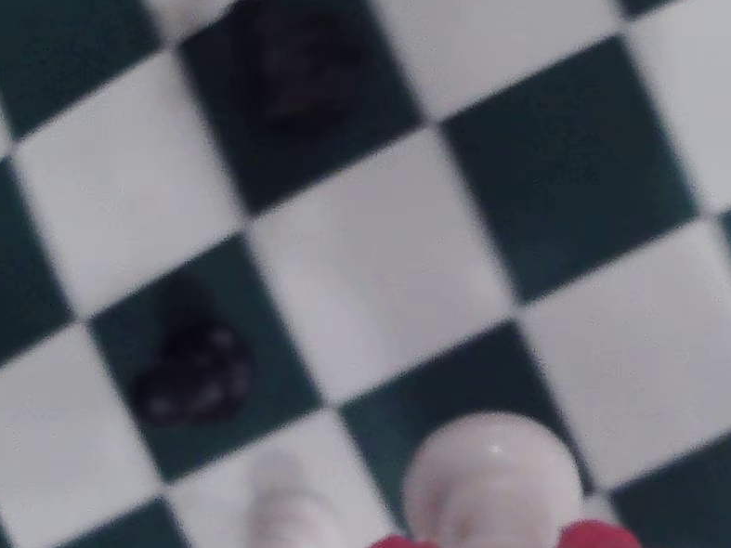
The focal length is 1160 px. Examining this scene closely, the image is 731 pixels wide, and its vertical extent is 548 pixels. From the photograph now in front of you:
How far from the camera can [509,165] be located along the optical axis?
0.654 feet

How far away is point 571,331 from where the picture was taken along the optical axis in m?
0.200

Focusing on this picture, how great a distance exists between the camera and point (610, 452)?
200 millimetres

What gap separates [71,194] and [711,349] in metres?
0.122

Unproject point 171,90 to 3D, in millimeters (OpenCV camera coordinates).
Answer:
(-36, -34, 207)

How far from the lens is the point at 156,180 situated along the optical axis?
0.686 ft

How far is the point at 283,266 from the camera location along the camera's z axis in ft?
0.679

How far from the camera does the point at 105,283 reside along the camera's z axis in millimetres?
213

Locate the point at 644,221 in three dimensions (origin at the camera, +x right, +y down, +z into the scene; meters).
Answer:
(0.048, -0.009, 0.197)

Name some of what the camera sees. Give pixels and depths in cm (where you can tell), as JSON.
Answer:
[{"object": "white pawn", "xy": [493, 545]}, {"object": "chessboard", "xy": [594, 117], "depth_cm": 19.6}]

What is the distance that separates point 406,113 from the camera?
0.201 m

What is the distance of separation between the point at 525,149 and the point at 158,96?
6.8 centimetres

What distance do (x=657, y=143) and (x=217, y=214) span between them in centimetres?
8.0

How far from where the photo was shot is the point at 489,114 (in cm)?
19.9

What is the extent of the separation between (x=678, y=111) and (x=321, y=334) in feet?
0.246
